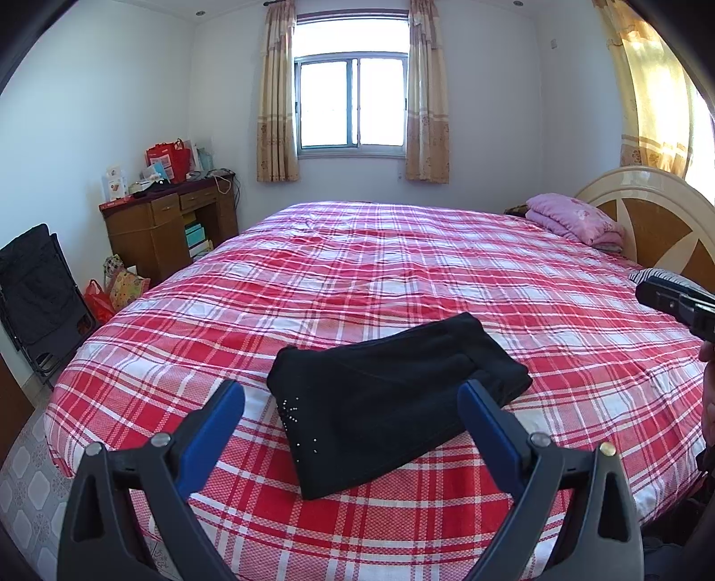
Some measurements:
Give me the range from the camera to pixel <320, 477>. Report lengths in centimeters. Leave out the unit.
19
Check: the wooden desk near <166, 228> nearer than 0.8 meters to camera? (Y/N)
N
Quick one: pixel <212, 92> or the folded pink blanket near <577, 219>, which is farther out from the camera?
pixel <212, 92>
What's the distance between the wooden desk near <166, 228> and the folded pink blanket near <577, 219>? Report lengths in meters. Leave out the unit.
2.38
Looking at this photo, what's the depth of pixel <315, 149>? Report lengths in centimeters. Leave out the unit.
211
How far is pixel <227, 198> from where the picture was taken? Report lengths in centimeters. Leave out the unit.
215
